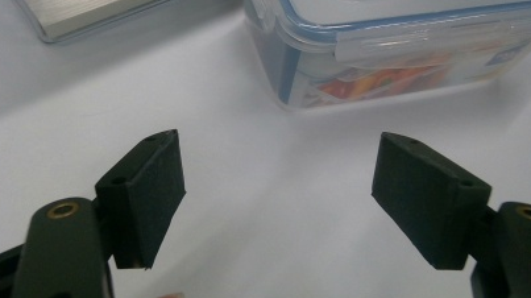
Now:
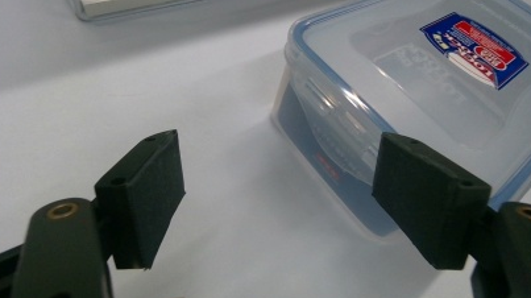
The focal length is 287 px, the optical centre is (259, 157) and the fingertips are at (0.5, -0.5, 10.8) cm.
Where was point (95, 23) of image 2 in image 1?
[60, 43]
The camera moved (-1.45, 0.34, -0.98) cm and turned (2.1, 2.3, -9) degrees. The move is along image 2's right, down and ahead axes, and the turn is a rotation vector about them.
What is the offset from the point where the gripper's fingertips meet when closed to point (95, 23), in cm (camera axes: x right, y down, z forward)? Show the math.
Match in image 1: (60, 43)
Lens distortion: small
Without the rotation = (60, 43) rotated by (-2.1, -2.3, 9) degrees = (66, 21)
Parallax in x = 66 − 95 = -29 px
Pixels from centre = 66 − 259 = -193 px
Depth = (focal length × move right − pixels from centre × move ahead) ÷ parallax = (287 × (-1.45) − (-193) × (-0.98)) ÷ (-29) = (-416.15 − 189.14) ÷ (-29) = -605.29 ÷ (-29) = 20.9 cm
Right of the camera ≈ -12.1 cm
Down from the camera ≈ -9.9 cm
From the fingertips = (right, down, depth) − fingertips = (-12.1, -9.9, 20.9) − (0.5, -0.5, 10.8) = (-12.6, -9.4, 10.1) cm
Is that point where the fingertips would close? no
